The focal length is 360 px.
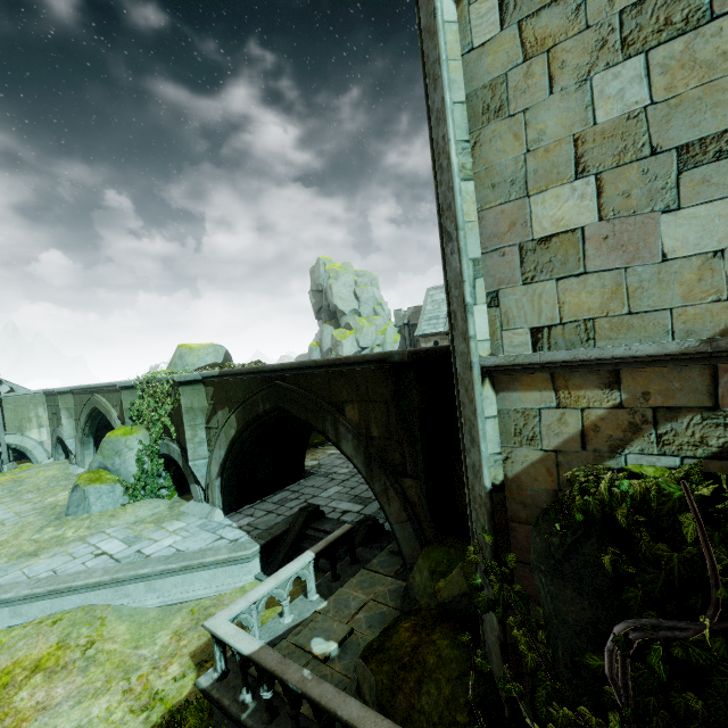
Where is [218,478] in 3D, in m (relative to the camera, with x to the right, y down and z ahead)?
(-4.96, 3.91, 12.45)

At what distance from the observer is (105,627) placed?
8805 millimetres

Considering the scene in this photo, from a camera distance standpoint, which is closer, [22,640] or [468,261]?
[468,261]

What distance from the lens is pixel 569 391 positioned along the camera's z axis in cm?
383

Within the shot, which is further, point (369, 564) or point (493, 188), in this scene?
point (369, 564)

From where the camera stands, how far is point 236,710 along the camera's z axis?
5352 mm

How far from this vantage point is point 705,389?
10.5 feet

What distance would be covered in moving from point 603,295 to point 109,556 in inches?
532

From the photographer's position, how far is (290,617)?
710 cm

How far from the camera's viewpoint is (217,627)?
5.80m

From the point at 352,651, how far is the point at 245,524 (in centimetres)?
658

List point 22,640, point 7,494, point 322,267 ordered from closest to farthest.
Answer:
point 22,640 < point 7,494 < point 322,267

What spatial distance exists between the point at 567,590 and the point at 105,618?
35.9 feet

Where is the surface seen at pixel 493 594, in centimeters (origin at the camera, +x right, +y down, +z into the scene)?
(143, 255, 404)

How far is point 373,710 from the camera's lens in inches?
164

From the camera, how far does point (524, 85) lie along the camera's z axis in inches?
151

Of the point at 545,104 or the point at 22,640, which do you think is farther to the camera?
the point at 22,640

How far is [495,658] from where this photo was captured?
4535 mm

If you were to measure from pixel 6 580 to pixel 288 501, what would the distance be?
25.5 feet

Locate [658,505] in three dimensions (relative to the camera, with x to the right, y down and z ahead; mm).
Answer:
(2218, 1068, 2746)

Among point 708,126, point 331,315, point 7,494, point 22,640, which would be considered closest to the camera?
point 708,126

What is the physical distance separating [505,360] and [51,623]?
1213 cm

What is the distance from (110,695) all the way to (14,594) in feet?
14.2
